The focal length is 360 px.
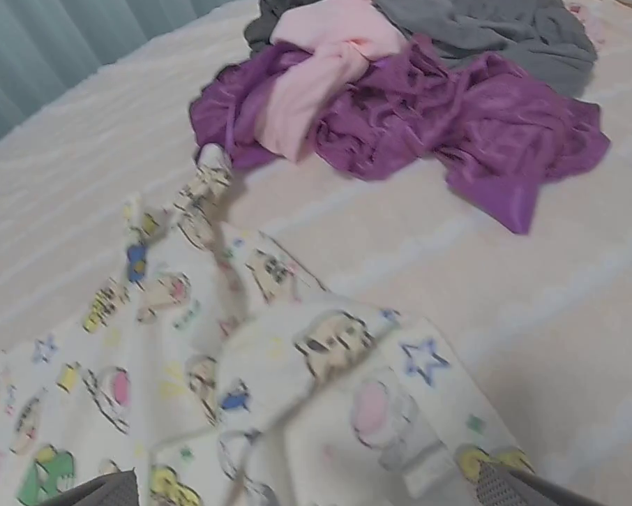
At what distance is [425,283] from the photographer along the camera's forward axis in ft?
0.725

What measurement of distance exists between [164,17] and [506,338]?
1.522 meters

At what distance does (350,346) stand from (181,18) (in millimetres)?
1490

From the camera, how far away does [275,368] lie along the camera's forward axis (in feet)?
0.587

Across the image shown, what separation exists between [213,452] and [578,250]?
0.825 ft

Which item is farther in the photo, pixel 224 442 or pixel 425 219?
pixel 425 219

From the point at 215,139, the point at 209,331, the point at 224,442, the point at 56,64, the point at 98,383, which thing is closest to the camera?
the point at 224,442

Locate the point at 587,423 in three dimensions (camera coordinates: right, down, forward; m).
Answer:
(0.138, 0.081, 0.144)

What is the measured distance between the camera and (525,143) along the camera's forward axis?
0.730 ft

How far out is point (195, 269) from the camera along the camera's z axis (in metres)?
0.232

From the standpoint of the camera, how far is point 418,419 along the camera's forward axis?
0.169 metres

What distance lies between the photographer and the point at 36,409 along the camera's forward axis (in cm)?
22.4

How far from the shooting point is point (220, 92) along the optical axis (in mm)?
384

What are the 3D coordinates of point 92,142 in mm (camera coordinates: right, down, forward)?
(-375, -195, 543)

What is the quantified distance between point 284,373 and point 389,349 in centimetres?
6.1

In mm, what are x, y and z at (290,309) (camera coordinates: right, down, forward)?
(-14, 32, 206)

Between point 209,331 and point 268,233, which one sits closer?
point 209,331

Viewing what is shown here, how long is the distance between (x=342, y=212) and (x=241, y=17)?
750mm

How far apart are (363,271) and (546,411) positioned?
137mm

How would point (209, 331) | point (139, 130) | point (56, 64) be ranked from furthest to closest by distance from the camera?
point (56, 64), point (139, 130), point (209, 331)

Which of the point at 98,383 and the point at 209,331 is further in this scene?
the point at 98,383

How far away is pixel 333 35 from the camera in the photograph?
0.317 metres

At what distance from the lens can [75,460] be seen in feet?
0.619
